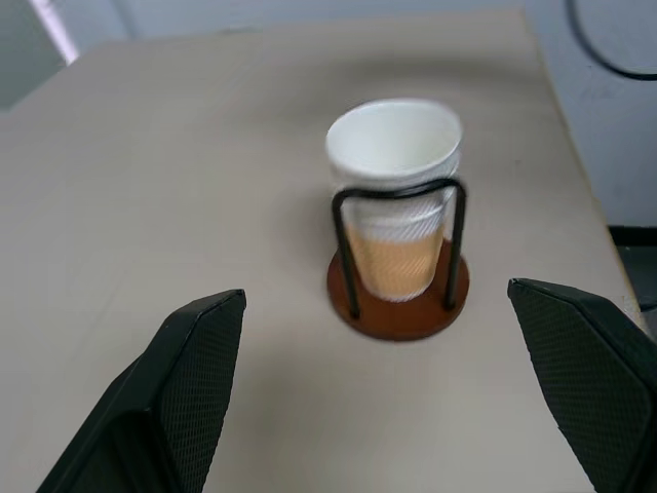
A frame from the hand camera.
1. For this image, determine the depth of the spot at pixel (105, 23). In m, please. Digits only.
0.842
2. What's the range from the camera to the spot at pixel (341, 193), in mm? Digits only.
206
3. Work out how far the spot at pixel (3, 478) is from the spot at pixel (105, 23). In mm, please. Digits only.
906
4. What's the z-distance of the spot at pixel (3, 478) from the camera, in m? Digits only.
0.237
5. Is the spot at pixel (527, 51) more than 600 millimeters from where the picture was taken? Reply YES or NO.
NO.
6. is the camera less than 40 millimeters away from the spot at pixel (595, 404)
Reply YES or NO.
NO.
